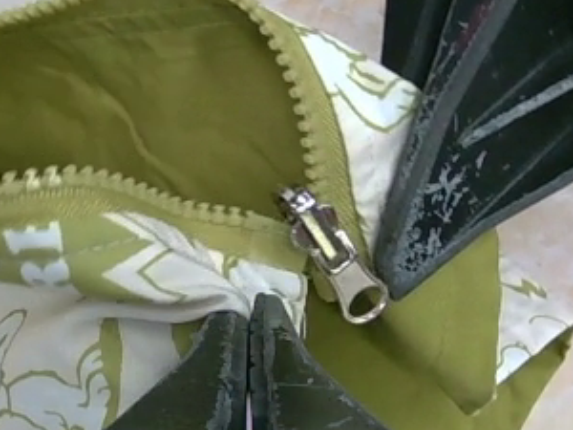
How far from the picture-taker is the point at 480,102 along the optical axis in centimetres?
16.2

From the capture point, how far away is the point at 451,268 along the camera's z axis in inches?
7.46

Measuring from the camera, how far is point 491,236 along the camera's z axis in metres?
0.195

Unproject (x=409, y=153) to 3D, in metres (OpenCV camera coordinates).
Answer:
(0.026, -0.013, 0.159)

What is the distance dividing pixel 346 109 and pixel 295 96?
1.2cm

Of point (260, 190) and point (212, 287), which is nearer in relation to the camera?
point (212, 287)

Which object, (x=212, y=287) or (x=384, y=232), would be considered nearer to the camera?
(x=212, y=287)

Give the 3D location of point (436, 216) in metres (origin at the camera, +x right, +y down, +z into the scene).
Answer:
(0.032, 0.000, 0.164)

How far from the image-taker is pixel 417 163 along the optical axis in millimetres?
158

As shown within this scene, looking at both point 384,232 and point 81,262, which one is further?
point 384,232

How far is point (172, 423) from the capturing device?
0.084 metres

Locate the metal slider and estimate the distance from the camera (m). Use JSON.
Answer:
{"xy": [325, 247], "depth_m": 0.151}

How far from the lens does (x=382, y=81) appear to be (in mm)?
160

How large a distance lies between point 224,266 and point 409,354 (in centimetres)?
7.3

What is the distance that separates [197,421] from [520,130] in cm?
11.6

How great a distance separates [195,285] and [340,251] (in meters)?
0.033

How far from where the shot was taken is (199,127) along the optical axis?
0.171m

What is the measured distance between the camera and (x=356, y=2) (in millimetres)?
450
